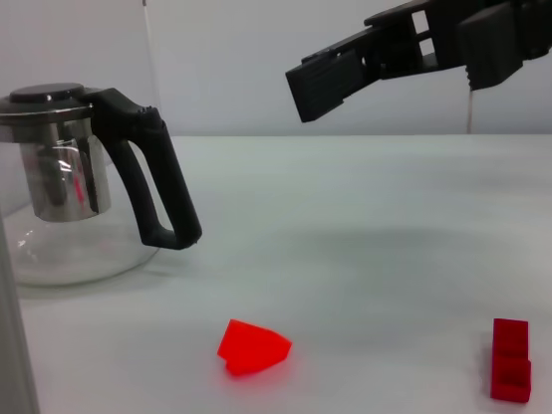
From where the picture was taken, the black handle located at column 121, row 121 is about 14.6 in away.
